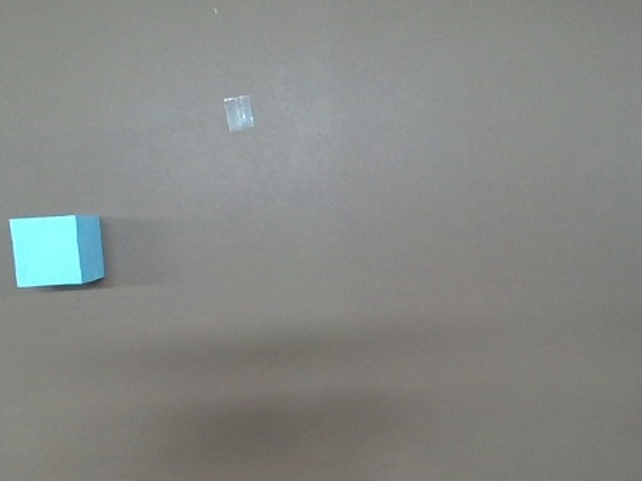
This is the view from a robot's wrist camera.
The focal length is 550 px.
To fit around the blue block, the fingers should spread 78 mm.
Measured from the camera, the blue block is 479 mm away.
